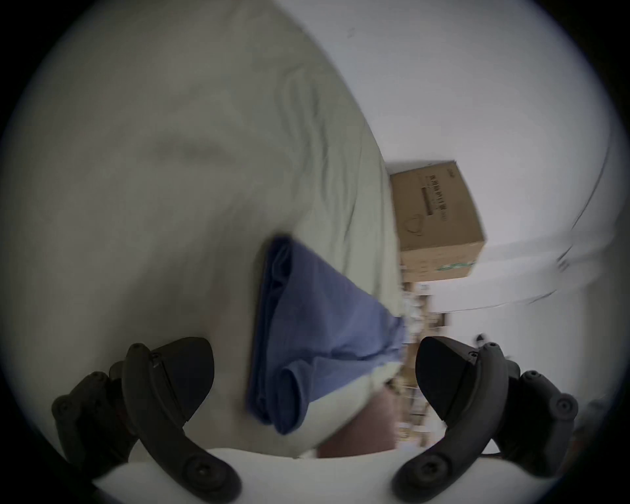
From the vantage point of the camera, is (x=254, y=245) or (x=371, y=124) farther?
(x=371, y=124)

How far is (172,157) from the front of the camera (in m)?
0.079

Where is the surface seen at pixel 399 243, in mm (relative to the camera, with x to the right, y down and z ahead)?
(448, -48, 924)

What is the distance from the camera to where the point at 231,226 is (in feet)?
0.377

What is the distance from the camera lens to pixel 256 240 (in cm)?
13.2

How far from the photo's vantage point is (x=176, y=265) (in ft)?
0.263

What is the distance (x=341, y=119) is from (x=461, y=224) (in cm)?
81.9

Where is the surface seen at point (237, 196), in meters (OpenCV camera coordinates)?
(-0.054, -0.039, 0.119)

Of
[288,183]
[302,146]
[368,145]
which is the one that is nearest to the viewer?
[288,183]

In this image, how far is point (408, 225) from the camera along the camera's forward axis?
0.943 meters

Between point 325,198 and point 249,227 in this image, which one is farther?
point 325,198

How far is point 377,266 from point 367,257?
0.290ft

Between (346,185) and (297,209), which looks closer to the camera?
(297,209)

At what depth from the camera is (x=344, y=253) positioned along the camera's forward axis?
261 mm

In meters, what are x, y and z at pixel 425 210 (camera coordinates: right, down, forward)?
(0.623, -0.238, 0.922)

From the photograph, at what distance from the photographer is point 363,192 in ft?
1.325

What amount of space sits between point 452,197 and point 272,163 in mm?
1111

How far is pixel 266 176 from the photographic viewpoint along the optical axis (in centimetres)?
14.7

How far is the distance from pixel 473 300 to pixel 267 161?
11.979ft

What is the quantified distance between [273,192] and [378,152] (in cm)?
95.2

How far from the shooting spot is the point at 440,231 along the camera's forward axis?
82.6 centimetres

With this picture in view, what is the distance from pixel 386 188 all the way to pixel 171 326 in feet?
3.098

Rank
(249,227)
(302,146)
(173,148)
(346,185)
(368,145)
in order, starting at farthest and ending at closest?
(368,145) → (346,185) → (302,146) → (249,227) → (173,148)
